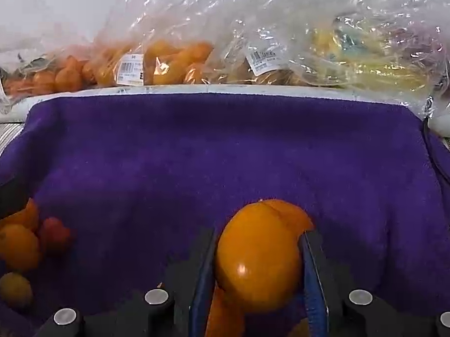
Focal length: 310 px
The width of the orange near (x=257, y=259) is 1.3 inches.
Between the bagged fruit near (x=153, y=66) and the orange near (x=257, y=259), the greater distance from the camera belongs to the bagged fruit.
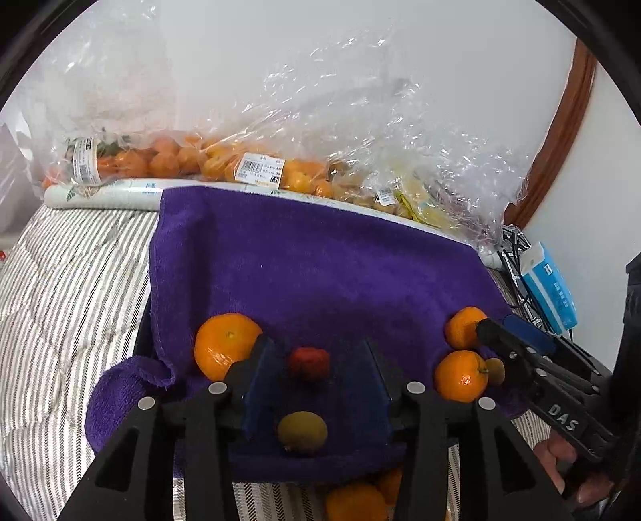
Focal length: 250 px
The width of the red fruit near (x=309, y=362) is 1.0 inches.
Between the large orange near (x=224, y=345) and the purple towel near (x=321, y=273), the greater distance from the camera belongs to the purple towel.
